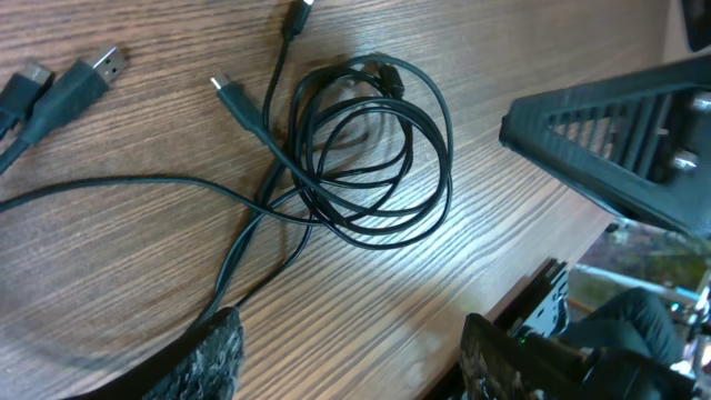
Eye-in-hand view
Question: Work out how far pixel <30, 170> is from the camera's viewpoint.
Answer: 14.4 cm

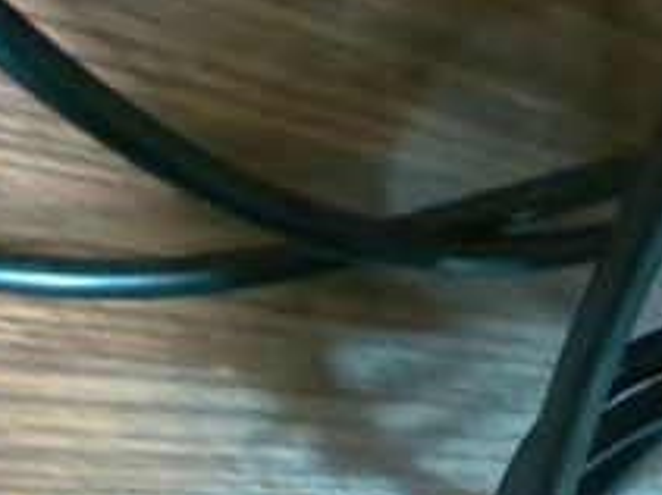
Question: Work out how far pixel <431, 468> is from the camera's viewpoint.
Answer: 11.8 cm

